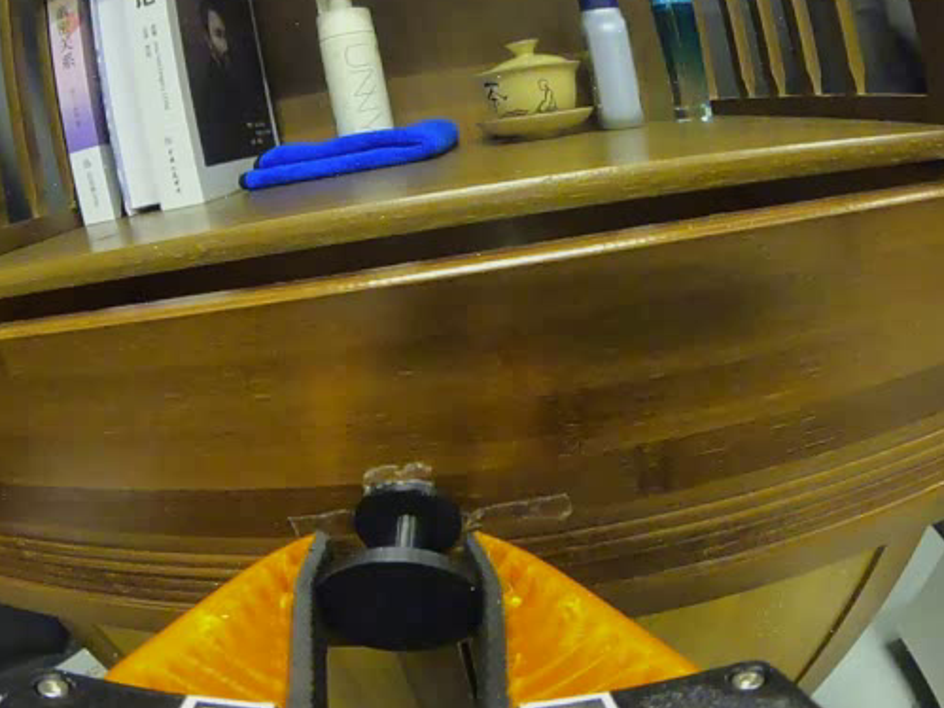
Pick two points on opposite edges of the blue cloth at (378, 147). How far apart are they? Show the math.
Actual span ≈ 17.1 cm
Opposite edges: (249, 170), (457, 134)
Apparent span = √((457 - 249)² + (170 - 134)²) = 211 px
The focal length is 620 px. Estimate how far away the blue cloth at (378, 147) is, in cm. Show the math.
Distance from the camera = focal length × actual span / apparent span = 620 × 17.1 / 211 = 50.2 cm
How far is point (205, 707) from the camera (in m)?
0.067
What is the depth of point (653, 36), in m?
0.553
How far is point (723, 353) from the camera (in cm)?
14.9
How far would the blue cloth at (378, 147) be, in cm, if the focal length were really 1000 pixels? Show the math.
Distance from the camera = focal length × actual span / apparent span = 1000 × 17.1 / 211 = 81.0 cm
